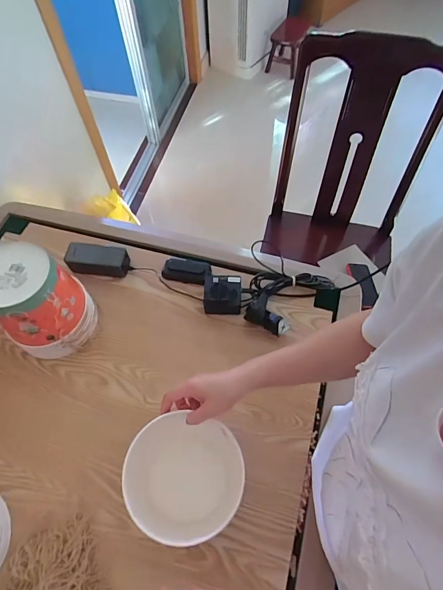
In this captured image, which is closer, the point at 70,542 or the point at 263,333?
the point at 70,542

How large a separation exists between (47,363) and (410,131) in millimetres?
1159

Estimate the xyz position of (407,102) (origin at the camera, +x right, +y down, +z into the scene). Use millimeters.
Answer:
(519, -536, 1029)

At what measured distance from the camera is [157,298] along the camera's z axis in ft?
2.65

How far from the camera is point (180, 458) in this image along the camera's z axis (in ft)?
2.01

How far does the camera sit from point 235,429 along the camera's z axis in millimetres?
668

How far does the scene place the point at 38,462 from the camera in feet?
2.14

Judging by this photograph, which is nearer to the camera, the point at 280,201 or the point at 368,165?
the point at 368,165

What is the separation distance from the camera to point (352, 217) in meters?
1.34

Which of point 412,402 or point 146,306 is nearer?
point 412,402

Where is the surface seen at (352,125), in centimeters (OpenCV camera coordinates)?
(38.4, -49.9, 108.7)

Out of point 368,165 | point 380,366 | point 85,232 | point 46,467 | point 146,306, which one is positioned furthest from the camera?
point 368,165

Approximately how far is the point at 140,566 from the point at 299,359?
1.373 feet

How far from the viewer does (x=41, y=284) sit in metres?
0.60

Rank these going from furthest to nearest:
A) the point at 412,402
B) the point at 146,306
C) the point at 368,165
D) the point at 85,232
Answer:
the point at 368,165
the point at 85,232
the point at 146,306
the point at 412,402

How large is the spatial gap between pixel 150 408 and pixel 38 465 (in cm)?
21.3

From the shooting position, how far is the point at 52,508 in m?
0.62

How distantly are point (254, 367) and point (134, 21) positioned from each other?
7.104 feet

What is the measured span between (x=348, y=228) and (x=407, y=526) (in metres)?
1.21

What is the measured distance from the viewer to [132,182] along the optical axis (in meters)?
2.28

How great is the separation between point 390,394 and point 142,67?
228.3cm

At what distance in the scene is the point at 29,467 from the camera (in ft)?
2.13

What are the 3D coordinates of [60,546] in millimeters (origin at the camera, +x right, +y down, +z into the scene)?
(-241, 376, 553)
